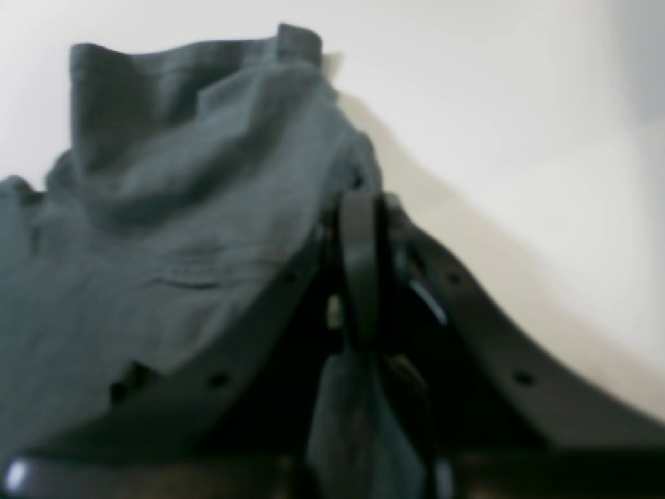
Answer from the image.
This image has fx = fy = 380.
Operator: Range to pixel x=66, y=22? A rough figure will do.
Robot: 38 cm
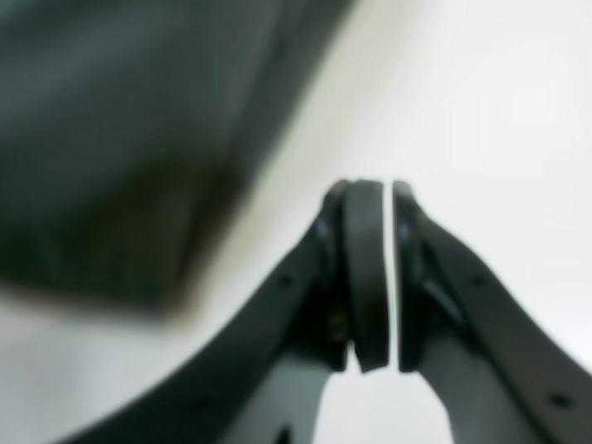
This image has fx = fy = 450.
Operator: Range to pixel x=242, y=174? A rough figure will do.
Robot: 20 cm
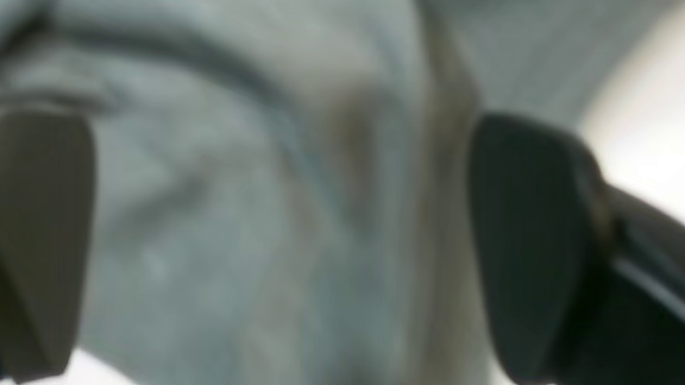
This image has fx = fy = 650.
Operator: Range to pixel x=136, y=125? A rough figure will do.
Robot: 20 cm
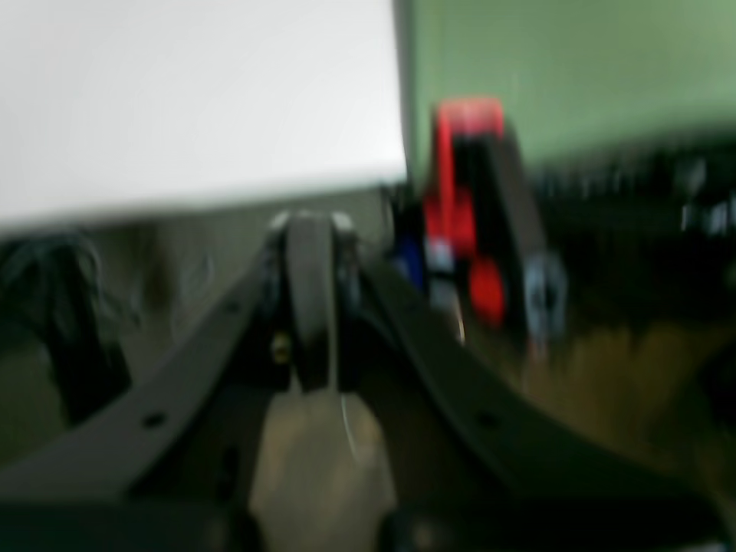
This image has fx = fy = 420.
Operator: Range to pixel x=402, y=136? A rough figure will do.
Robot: 19 cm
